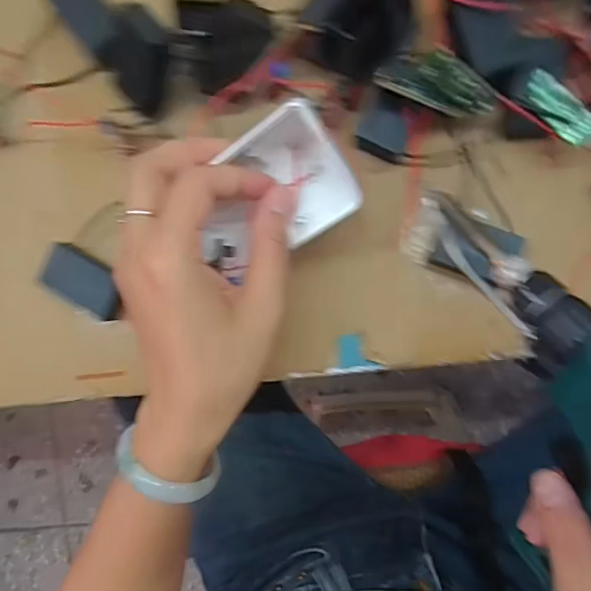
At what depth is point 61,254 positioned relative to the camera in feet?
1.02

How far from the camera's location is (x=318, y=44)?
11.62 inches

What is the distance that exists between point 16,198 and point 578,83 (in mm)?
346

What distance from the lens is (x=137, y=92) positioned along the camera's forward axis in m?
0.31

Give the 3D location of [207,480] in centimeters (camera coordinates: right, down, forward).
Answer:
(-4.8, 10.3, 26.0)

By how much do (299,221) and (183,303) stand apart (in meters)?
0.08

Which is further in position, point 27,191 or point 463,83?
point 27,191

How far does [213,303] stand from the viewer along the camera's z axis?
0.22m

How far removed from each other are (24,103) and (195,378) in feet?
0.76

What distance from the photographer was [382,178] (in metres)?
0.31

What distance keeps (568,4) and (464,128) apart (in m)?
0.08

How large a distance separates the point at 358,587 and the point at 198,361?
249 millimetres

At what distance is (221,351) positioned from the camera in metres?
0.23

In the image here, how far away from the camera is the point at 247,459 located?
442 mm

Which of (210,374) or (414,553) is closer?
(210,374)

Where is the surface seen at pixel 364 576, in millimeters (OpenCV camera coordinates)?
(55, 222, 353)

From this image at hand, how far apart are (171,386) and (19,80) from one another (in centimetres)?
22.9

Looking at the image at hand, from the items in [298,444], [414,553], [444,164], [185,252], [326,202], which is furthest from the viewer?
[298,444]

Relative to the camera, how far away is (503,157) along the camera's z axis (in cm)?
29.6

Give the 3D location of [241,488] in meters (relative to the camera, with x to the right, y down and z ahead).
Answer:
(-0.049, 0.179, 0.431)

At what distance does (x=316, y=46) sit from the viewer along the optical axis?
296 mm

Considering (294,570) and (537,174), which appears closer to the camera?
(537,174)

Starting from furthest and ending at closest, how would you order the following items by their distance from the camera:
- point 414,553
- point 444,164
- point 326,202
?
point 414,553, point 444,164, point 326,202
